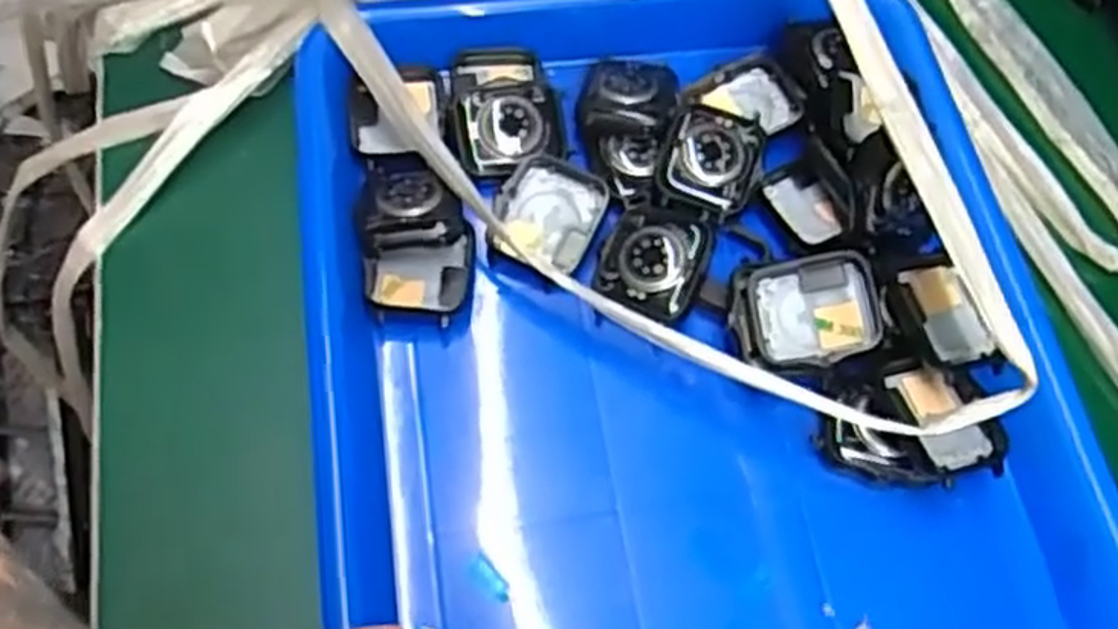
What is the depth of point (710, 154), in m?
0.39
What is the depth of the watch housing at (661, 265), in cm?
37.8
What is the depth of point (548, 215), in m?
0.39
